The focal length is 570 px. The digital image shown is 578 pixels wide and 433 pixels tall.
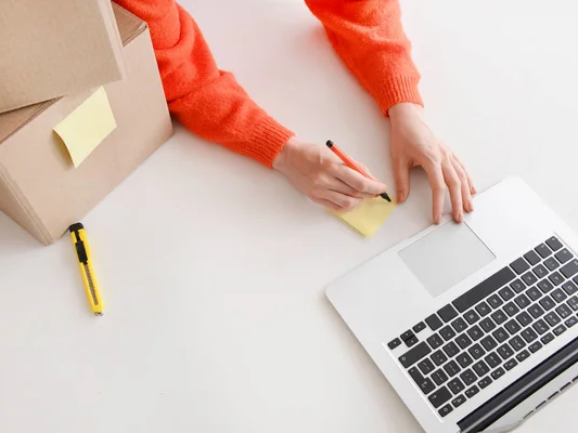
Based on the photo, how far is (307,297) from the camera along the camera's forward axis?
2.39 ft

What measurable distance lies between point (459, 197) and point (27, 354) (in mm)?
590

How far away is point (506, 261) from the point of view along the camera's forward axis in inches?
29.6

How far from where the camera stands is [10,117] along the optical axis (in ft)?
1.94

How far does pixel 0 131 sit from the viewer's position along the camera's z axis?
1.91 ft

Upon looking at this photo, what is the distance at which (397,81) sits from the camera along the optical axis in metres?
0.86

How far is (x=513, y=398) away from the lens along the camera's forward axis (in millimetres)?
662

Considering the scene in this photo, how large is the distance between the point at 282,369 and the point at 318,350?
50 mm

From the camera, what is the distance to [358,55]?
2.95 feet

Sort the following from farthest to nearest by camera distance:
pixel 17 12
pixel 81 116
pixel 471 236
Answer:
pixel 471 236 → pixel 81 116 → pixel 17 12

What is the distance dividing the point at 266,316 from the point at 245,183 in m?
0.20

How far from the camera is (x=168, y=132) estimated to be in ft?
2.72

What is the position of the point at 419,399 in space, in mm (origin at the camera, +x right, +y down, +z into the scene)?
(153, 216, 666)

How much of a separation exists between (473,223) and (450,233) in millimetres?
38

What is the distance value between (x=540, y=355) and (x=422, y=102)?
40 cm

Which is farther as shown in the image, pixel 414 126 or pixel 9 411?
pixel 414 126

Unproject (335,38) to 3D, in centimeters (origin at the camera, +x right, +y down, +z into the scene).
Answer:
(8, -29, 93)

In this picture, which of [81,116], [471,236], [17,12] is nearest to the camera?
[17,12]

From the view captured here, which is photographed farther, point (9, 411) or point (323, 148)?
point (323, 148)

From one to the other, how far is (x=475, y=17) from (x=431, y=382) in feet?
2.10

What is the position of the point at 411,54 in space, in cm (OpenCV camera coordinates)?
(20, -27, 94)

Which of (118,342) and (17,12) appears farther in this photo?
(118,342)

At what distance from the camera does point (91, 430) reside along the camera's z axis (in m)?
0.65
